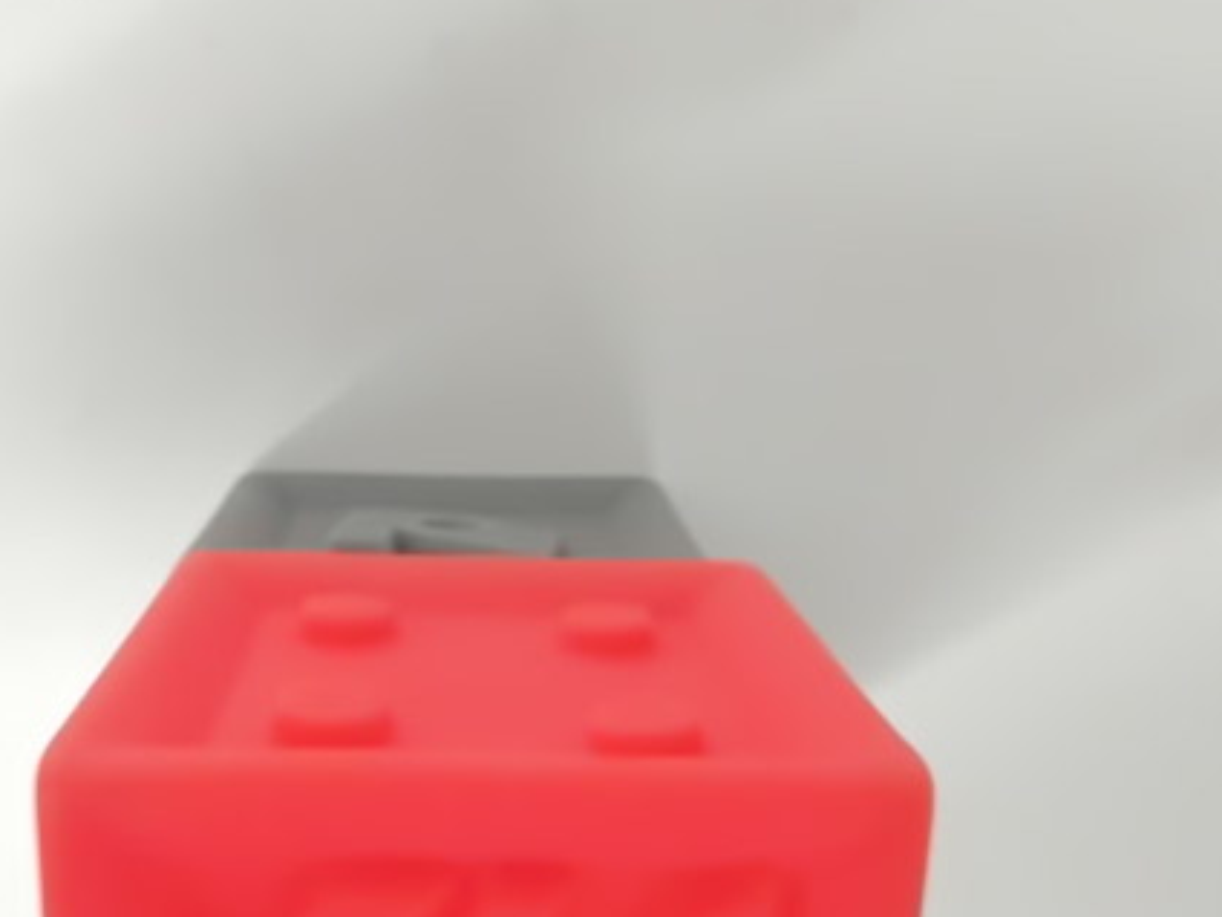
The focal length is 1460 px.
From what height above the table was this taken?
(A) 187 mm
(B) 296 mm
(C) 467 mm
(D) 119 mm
A
